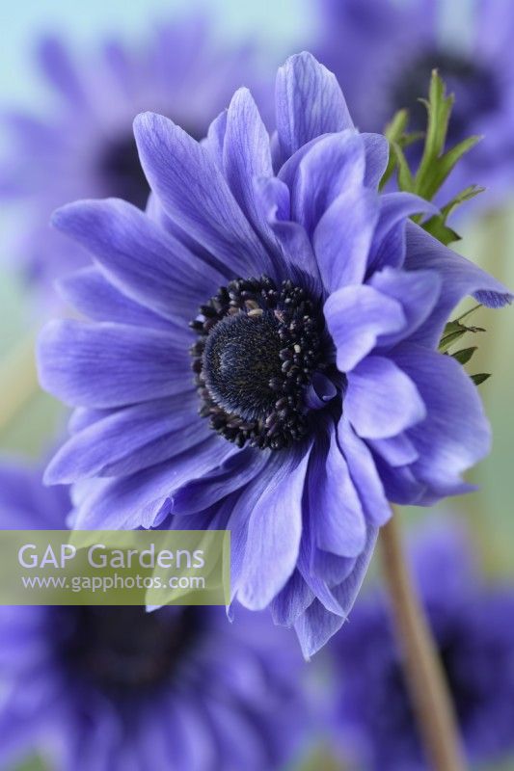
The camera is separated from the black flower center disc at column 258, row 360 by 192 mm.
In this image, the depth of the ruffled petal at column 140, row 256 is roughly 189 mm.
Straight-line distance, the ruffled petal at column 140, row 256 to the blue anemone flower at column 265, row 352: 18 mm.
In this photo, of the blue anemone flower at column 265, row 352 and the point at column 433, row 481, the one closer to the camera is the point at column 433, row 481.
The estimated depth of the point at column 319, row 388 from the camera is 184 mm.
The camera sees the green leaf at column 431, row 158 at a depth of 182 mm.
